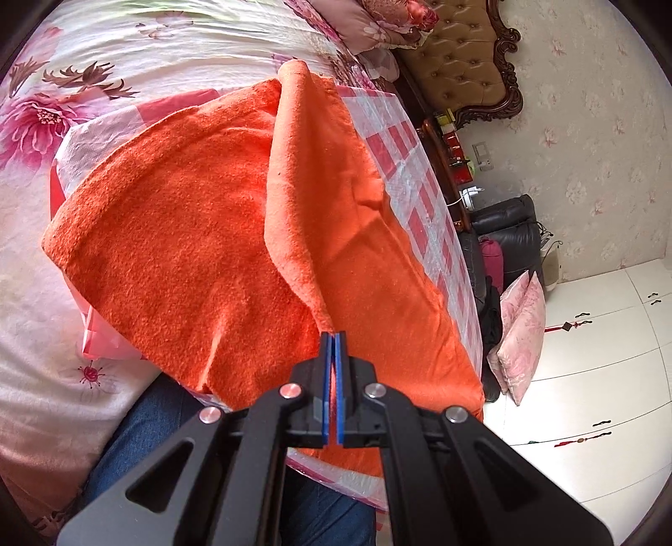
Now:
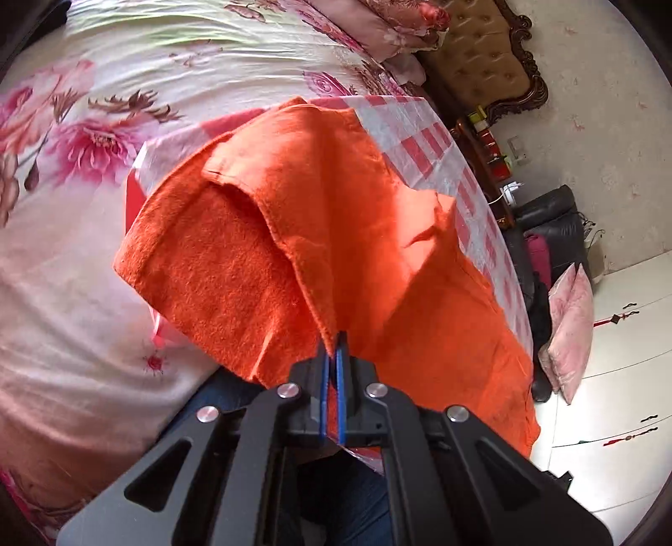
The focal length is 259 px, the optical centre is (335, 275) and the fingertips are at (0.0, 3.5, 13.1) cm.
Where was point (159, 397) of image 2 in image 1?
[98, 411]
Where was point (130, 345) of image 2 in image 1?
[65, 354]
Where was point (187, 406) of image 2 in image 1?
[126, 420]
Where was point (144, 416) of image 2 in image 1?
[85, 431]
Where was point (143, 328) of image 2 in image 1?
[77, 336]
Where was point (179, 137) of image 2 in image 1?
[110, 121]
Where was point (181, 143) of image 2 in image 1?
[110, 129]
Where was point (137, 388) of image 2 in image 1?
[76, 402]
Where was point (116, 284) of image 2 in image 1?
[48, 288]
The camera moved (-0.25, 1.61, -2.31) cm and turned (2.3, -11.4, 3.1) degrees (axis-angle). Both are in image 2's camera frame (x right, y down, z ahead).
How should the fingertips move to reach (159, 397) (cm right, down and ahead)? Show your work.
Match in image 1: (98, 411)
Lens distortion: too large to triangulate
Depth by eye ~ 16.8 cm
Right of the camera ~ -15.3 cm
Down from the camera ~ 10.6 cm
From the fingertips = (right, down, depth) - fingertips = (-15.3, 10.6, 16.8) - (0.0, 3.5, 13.1) = (-15.3, 7.1, 3.7) cm
Between the fingers? no
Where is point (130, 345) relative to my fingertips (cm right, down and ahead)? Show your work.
Match in image 1: (65, 354)
Lens distortion: too large to triangulate
Depth by eye ~ 15.8 cm
Right of the camera ~ -16.9 cm
Down from the camera ~ 5.7 cm
From the fingertips = (right, down, depth) - fingertips = (-16.9, 5.7, 15.8) - (0.0, 3.5, 13.1) = (-16.9, 2.2, 2.7) cm
Between the fingers? no
